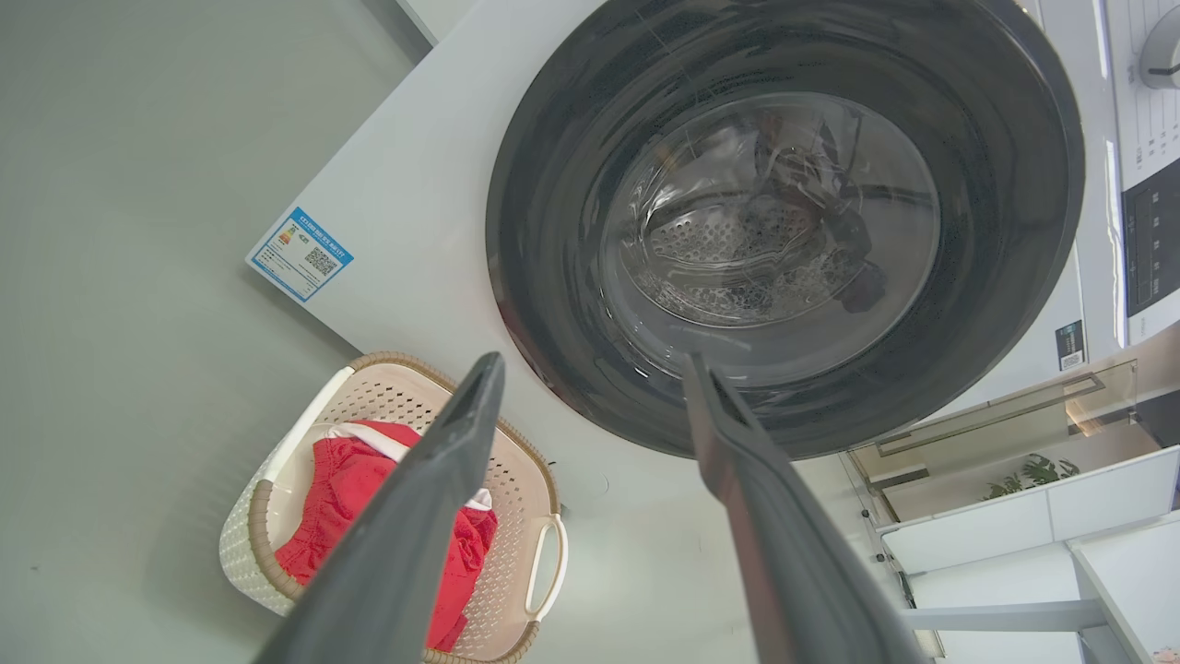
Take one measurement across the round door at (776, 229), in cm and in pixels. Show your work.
Physical size ≈ 44.7 cm
Endpoints: (486, 229), (1074, 229)
Size in the image = 1074 - 486 = 588 px
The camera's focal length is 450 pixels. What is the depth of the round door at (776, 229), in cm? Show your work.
Distance = focal length × physical size / size in the image = 450 × 44.7 / 588 = 34.2 cm
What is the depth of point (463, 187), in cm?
38.3
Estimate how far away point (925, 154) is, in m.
0.323
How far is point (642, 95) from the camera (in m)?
0.313
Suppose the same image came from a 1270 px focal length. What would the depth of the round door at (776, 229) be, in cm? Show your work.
Distance = focal length × physical size / size in the image = 1270 × 44.7 / 588 = 96.5 cm
